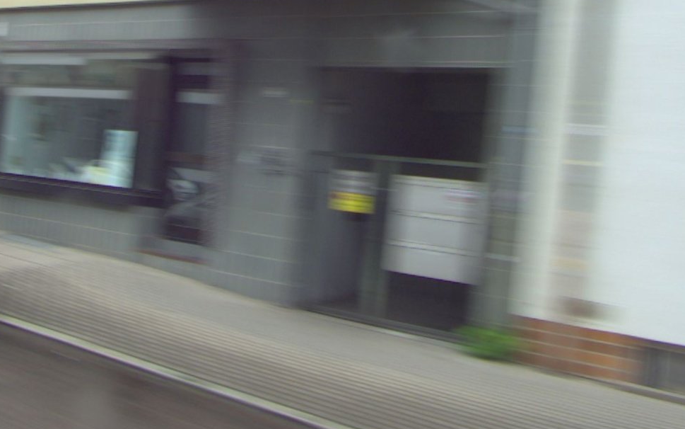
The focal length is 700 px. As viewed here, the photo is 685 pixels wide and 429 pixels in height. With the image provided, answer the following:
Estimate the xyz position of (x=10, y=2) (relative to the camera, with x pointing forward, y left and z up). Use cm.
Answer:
(988, 505, 311)

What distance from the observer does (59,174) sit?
34.1 ft

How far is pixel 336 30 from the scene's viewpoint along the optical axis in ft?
26.2

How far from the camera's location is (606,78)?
6877 millimetres

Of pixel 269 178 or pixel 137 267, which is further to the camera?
pixel 137 267

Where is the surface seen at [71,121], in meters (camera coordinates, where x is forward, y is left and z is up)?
(11.39, 4.64, 1.53)

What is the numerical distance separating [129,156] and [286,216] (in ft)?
7.86

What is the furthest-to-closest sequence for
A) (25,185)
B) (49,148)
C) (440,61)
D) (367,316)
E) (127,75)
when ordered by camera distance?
(127,75) → (49,148) → (25,185) → (367,316) → (440,61)

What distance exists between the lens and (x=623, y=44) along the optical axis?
6.83m

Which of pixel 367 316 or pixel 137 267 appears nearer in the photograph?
pixel 367 316

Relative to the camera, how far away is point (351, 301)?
32.3 ft

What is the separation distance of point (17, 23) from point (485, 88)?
25.7 ft

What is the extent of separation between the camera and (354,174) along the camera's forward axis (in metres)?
9.90

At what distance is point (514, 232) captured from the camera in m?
7.13

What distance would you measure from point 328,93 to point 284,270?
2281mm

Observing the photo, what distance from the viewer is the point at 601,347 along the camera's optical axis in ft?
22.5

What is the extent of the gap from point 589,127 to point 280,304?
12.1ft

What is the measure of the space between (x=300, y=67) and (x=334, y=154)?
1.05 metres

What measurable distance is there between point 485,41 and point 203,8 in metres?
3.52

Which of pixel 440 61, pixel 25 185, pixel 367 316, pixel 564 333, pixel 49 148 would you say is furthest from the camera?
pixel 49 148

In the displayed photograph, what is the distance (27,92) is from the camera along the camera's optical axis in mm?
10411

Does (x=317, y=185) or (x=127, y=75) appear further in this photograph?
(x=127, y=75)

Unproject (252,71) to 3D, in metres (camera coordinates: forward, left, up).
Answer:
(8.32, 1.09, 1.67)
